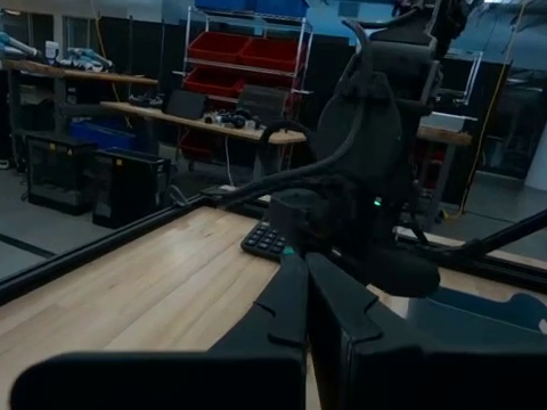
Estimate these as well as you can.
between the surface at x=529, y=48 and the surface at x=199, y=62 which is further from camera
The surface at x=529, y=48

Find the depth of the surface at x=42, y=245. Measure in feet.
Around 7.2 ft

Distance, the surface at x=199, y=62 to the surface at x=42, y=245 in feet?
Around 7.2 ft

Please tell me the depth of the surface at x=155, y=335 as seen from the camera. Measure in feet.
Around 1.2 ft

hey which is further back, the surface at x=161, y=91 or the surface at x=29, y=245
The surface at x=161, y=91

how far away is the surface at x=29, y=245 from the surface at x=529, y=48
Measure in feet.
Around 16.6 ft

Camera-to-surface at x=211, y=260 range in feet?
Around 1.8 ft

